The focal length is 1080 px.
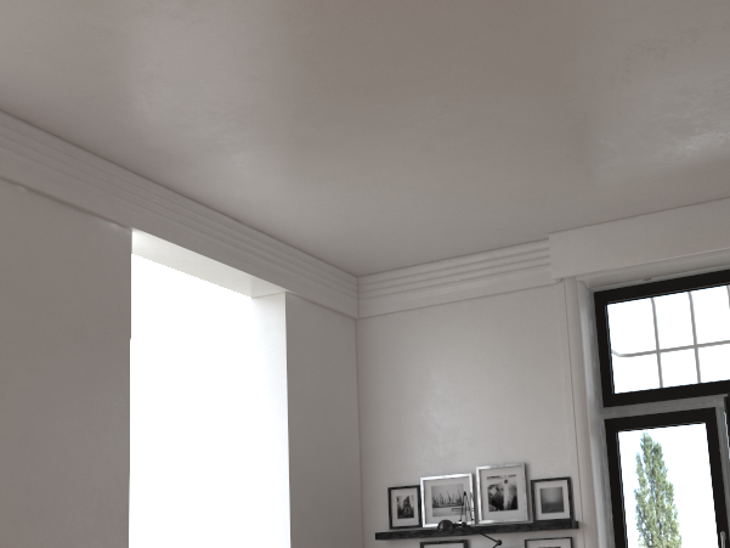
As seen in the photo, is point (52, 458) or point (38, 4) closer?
point (38, 4)

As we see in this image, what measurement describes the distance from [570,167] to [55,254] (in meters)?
3.07

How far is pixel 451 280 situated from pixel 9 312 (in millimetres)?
3730

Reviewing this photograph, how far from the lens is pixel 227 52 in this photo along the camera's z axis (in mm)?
5097

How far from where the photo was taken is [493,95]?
222 inches

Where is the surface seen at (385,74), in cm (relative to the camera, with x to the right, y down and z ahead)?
(10, -97, 537)

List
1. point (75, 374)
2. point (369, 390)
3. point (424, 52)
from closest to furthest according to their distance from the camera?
point (424, 52) → point (75, 374) → point (369, 390)

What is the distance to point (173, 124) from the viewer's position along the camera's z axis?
5.81 metres

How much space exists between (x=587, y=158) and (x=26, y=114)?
3.20 meters

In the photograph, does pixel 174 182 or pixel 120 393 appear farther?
pixel 174 182

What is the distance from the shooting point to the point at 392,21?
489 centimetres

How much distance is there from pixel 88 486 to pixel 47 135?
189 centimetres

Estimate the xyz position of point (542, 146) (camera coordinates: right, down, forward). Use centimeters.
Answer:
(102, -73, 629)

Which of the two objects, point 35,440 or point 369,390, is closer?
point 35,440

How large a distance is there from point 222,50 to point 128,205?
1.56 meters

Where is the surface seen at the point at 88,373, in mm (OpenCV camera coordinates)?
(-1511, 542, 5822)

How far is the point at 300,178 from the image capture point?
6.61m

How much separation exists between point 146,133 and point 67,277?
0.89 m

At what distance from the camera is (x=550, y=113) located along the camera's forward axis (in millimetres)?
5876

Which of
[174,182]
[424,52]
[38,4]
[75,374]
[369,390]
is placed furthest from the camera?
[369,390]

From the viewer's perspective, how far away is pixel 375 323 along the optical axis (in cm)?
850

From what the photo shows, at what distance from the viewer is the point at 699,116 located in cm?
598

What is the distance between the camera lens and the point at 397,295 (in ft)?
27.6
